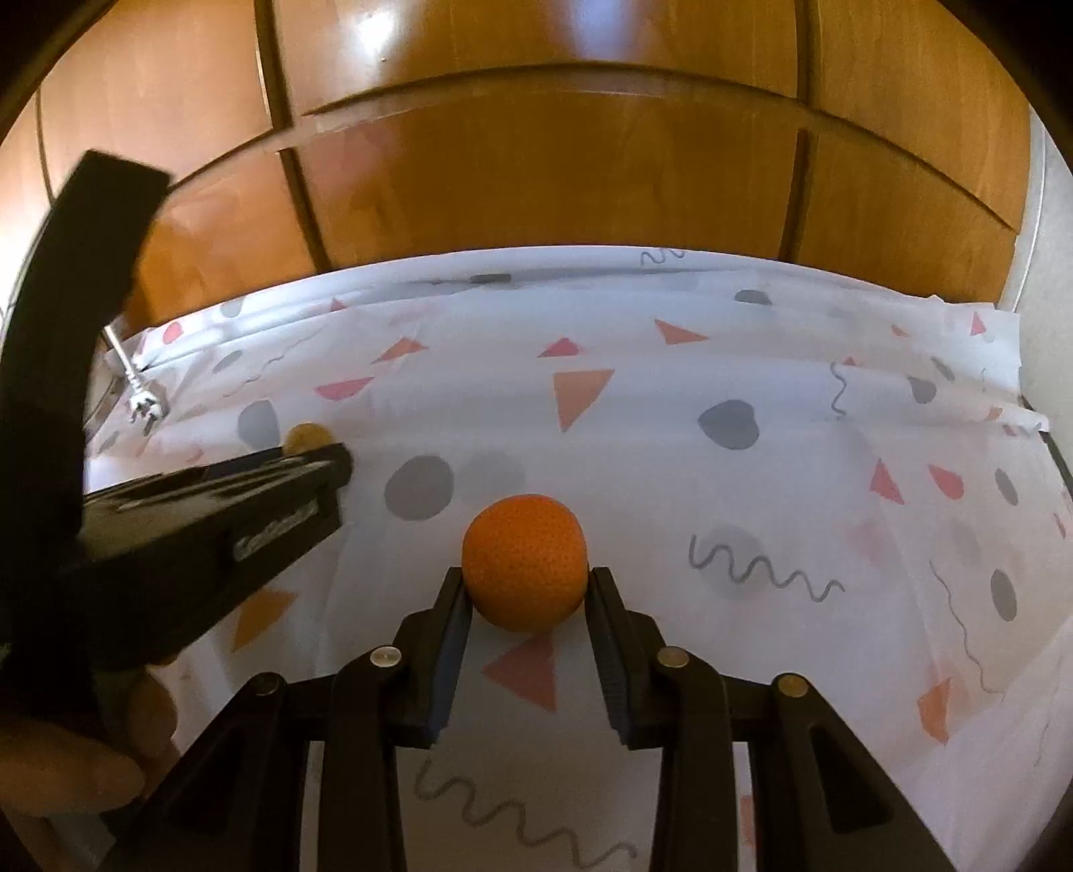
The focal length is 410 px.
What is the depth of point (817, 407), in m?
0.165
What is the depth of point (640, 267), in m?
0.256
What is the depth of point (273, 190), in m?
0.226
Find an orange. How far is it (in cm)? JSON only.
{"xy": [523, 549], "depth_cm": 10.0}
